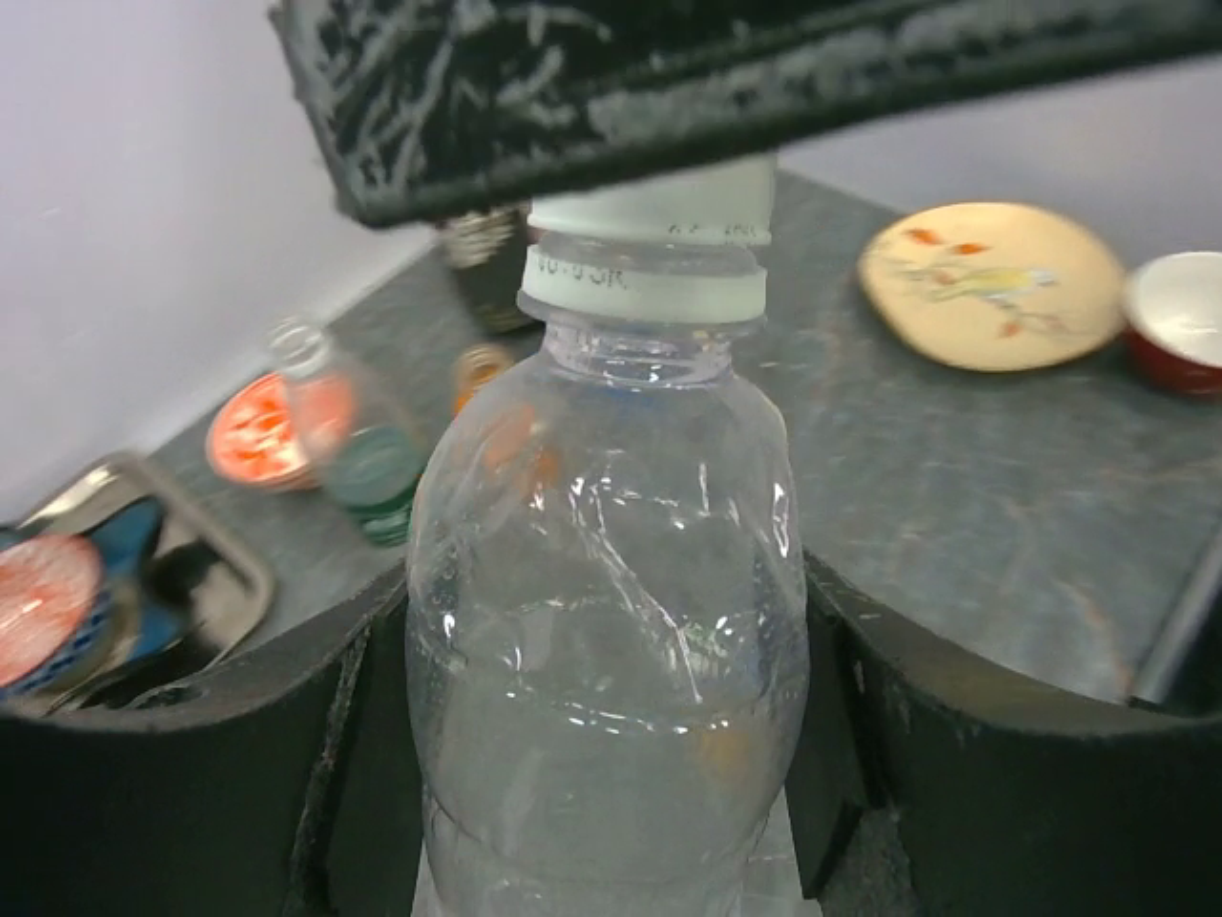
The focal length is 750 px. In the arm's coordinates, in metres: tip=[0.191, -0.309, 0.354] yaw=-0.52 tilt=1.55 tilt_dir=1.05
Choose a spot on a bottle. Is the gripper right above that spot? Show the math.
Bottle: pixel (358, 440)
Going straight down, the gripper lands at: (613, 554)
Offset right in the image ~ -0.173 m
Offset up in the image ~ 0.197 m
Image right, in the arm's axes = (cos(yaw), sin(yaw)) = (cos(-0.52), sin(-0.52)) = (0.868, -0.497)
Image up, in the arm's axes = (-sin(yaw), cos(yaw)) = (0.497, 0.868)
Move = offset right * image right + offset up * image up = -0.173 * (0.868, -0.497) + 0.197 * (0.497, 0.868) = (-0.052, 0.257) m
Target = tip + move = (0.191, -0.309) + (-0.052, 0.257) = (0.139, -0.052) m
Length of the move = sqrt((-0.052)**2 + 0.257**2) = 0.262 m
Lined up (within 0.02 m)? 0.262 >= 0.02, so no
